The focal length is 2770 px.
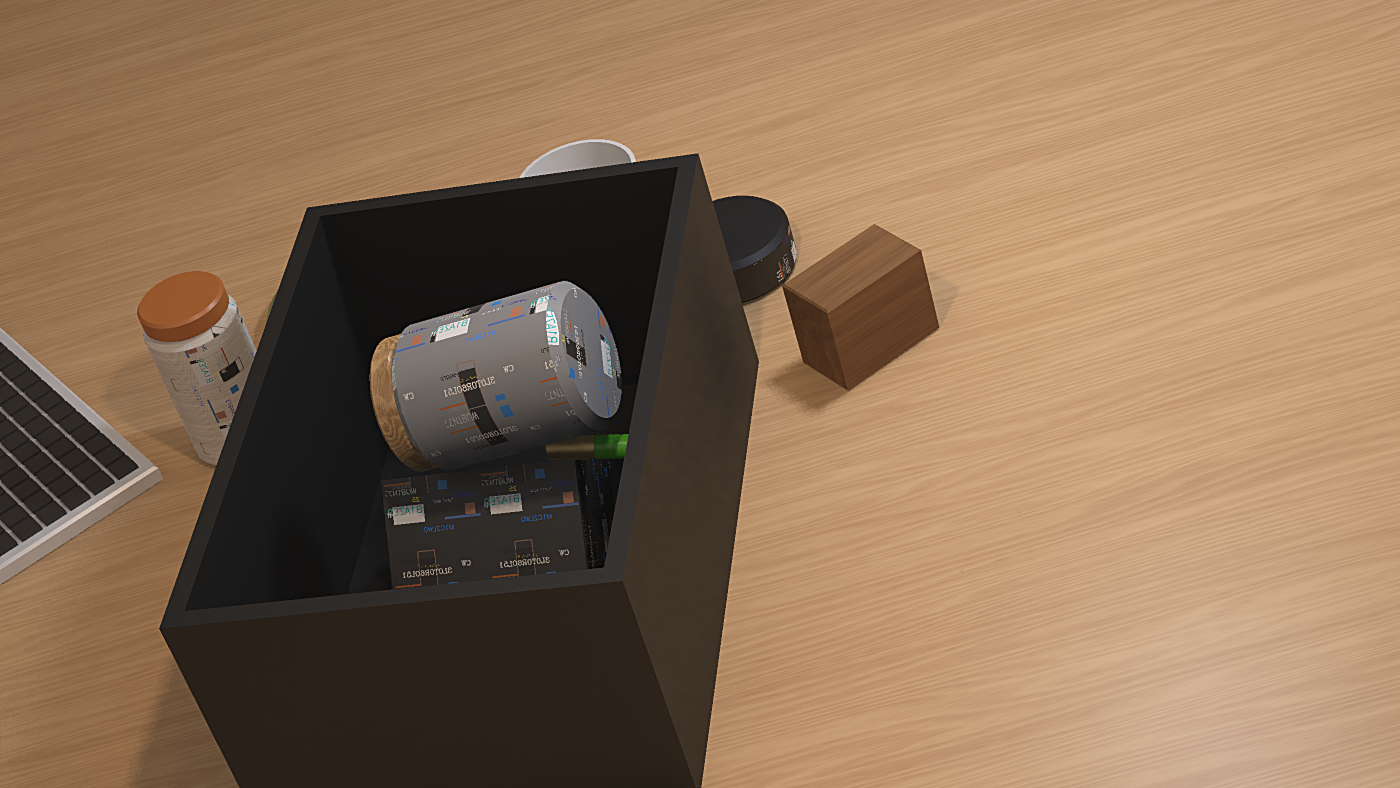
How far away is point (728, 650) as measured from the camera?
1.624 metres

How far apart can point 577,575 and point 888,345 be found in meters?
0.406

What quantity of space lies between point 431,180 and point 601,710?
692 mm

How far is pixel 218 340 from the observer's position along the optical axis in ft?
5.941

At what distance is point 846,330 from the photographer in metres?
1.756

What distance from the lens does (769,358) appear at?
1826 mm

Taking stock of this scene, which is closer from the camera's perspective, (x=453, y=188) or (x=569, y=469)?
(x=569, y=469)

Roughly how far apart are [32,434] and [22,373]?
0.259 feet

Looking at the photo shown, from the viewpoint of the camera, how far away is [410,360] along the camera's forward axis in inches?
62.63

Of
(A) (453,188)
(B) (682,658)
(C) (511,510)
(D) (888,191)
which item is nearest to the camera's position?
(B) (682,658)

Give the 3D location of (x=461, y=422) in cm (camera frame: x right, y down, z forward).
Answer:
(-13.6, 1.6, 158.1)

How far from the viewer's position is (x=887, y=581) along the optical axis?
1637 millimetres

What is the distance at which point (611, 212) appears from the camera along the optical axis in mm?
1744

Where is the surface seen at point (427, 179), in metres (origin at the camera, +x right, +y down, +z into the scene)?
(-0.205, -0.162, 2.091)

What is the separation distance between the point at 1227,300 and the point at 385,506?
547mm

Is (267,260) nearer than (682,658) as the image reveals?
No

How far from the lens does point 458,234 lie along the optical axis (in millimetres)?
1768
